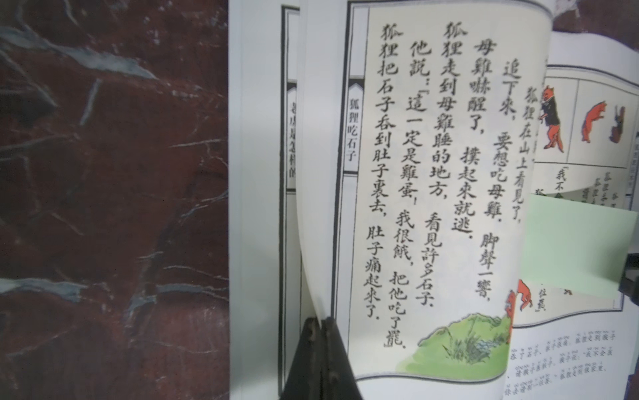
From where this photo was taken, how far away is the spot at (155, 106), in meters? about 0.109 m
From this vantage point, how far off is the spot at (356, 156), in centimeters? about 9.9 cm
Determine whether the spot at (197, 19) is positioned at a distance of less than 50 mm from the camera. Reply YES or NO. NO
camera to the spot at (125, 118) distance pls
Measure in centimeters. about 10.7 cm
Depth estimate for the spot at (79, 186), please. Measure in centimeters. about 10.6 cm
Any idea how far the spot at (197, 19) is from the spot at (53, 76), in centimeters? about 6.8 cm
